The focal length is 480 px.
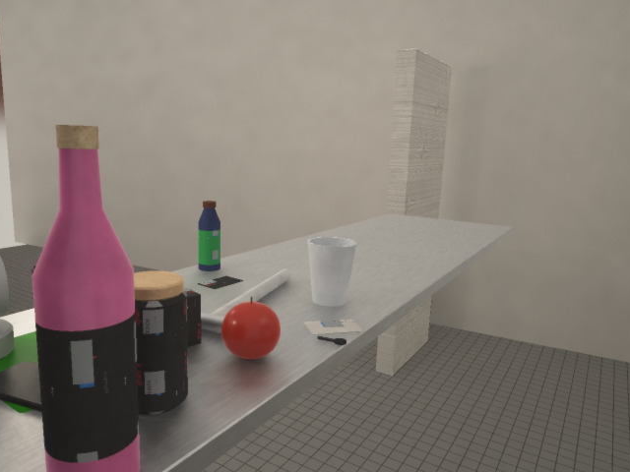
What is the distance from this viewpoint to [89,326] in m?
0.353

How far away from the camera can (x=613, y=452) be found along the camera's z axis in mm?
1950

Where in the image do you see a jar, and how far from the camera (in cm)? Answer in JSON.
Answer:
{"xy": [160, 340], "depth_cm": 49.5}

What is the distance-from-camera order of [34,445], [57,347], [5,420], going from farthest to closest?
[5,420], [34,445], [57,347]

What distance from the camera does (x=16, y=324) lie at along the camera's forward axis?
73.5 cm

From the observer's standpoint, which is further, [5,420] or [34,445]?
[5,420]

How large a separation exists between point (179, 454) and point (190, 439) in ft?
0.084

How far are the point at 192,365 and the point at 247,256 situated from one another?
63.8cm

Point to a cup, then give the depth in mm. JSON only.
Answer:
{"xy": [331, 269], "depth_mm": 872}

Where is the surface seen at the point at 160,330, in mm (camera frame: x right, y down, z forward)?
(-160, 99, 493)

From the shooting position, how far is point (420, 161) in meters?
2.418

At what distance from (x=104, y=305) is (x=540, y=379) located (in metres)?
2.624

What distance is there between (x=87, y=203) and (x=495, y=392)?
2383 millimetres

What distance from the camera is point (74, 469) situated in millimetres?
370

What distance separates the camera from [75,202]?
0.353 metres

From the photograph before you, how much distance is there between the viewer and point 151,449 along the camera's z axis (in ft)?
1.488

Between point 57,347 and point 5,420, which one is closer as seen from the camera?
point 57,347

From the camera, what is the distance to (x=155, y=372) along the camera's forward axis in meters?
0.498

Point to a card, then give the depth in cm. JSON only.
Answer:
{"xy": [220, 282], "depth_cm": 100.7}

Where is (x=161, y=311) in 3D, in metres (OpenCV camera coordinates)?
(-0.158, 0.078, 0.490)
